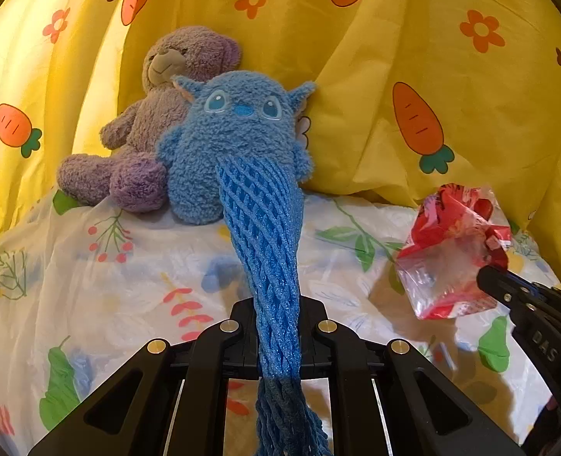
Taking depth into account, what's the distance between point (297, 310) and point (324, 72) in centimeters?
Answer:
approx. 29.3 cm
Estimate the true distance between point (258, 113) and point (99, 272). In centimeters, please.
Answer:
approx. 24.2 cm
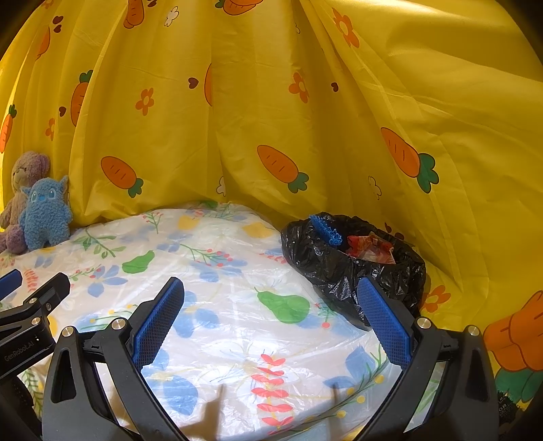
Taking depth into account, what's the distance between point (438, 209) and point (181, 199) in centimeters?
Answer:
approx. 62.9 cm
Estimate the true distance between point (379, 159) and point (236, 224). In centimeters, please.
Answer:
approx. 38.8 cm
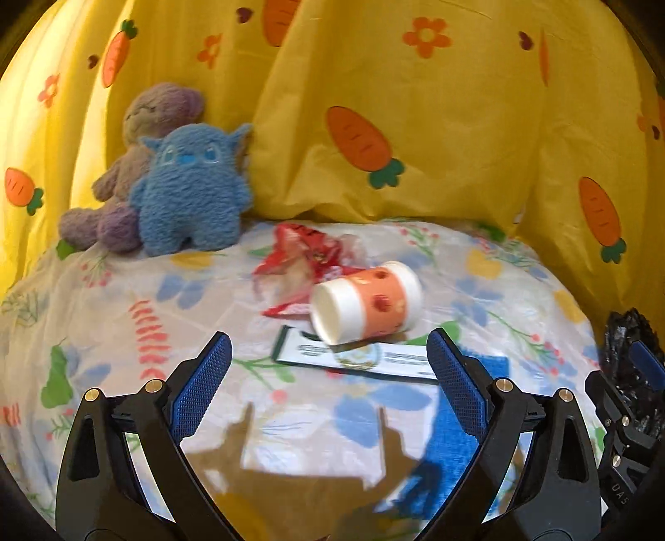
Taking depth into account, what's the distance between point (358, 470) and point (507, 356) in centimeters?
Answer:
approx. 20.1 cm
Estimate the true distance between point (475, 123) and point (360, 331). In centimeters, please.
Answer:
approx. 33.3 cm
